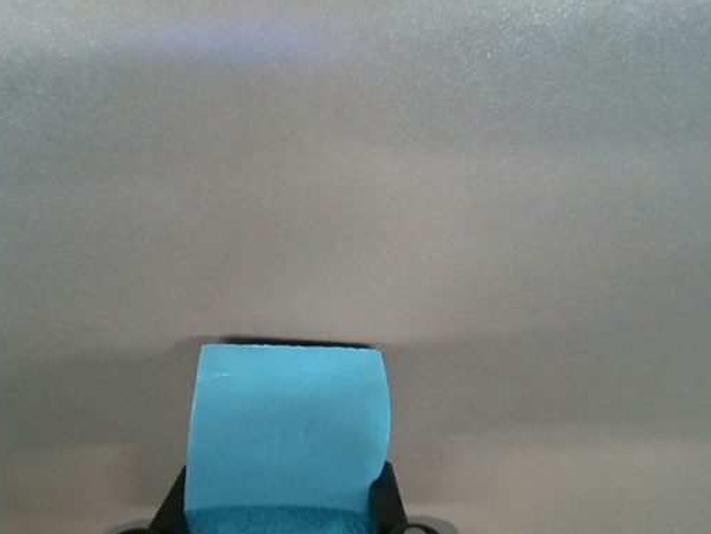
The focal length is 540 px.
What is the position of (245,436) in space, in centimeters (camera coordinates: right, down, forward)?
(-2.8, 4.3, 13.5)

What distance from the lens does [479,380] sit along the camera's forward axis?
19.3cm

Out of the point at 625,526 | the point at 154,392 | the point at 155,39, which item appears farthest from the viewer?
the point at 625,526

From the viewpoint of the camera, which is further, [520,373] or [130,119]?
[520,373]

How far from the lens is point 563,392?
0.647ft

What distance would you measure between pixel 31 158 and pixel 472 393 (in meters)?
0.163

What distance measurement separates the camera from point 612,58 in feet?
0.510

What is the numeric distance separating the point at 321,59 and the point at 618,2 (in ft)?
0.263

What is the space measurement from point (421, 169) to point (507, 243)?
1.47 inches

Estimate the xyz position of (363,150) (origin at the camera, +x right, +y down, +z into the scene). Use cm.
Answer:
(0.2, -3.4, 16.0)

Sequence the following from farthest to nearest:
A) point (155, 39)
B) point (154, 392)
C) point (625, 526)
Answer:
point (625, 526)
point (154, 392)
point (155, 39)

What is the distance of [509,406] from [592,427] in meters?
0.035

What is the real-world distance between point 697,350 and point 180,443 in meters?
0.189

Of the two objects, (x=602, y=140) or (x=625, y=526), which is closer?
(x=602, y=140)

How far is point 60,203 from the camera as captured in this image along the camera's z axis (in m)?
0.160

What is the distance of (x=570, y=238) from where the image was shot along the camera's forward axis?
175 mm

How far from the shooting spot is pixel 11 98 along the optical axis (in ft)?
0.485

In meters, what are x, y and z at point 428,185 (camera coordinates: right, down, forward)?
(0.022, -0.024, 0.165)

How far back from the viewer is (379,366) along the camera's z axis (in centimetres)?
16.0

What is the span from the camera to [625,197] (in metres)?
0.171

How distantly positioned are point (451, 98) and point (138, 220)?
0.100m

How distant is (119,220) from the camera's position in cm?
16.3
